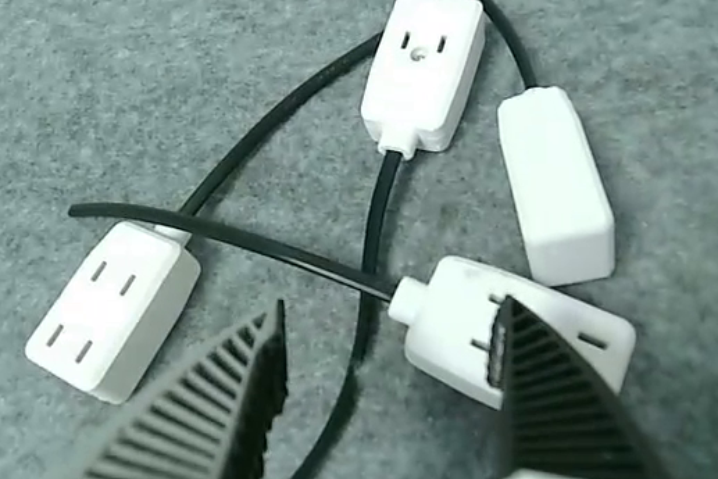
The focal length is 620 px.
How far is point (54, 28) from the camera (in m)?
0.28
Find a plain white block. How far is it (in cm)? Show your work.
Position in the image: (554, 182)
Endpoints: (535, 88), (580, 281)
Size in pixels = √((580 − 535)² + (281 − 88)²) = 198 px
Real size ≈ 5.4 cm
Distance from the camera = focal length × real size ÷ size in pixels = 620 × 5.4 ÷ 198 = 16.9 cm
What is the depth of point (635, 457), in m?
0.08
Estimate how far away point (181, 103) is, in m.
0.24
